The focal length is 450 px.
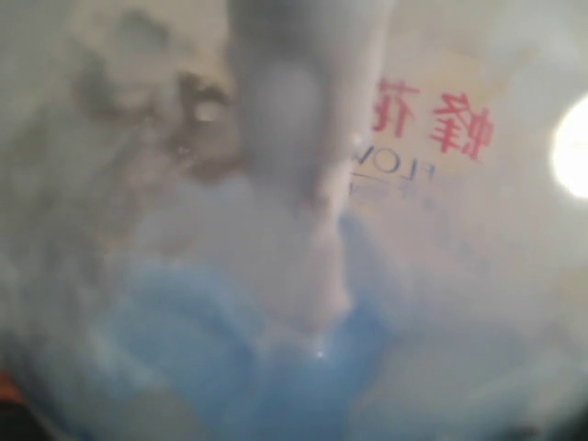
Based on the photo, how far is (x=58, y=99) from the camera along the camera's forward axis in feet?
0.963

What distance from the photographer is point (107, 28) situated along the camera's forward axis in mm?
352

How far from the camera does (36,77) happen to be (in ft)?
0.986

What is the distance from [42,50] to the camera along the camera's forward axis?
0.316 metres

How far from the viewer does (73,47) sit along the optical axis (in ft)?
1.071

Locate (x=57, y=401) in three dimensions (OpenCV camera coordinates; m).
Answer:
(-0.087, 0.073, 0.169)

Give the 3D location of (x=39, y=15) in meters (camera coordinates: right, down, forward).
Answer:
(-0.190, -0.142, 0.344)

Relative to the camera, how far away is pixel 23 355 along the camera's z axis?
17.9cm

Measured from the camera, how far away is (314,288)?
0.173m

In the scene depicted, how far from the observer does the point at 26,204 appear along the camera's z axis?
0.241 metres

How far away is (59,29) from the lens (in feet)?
1.104
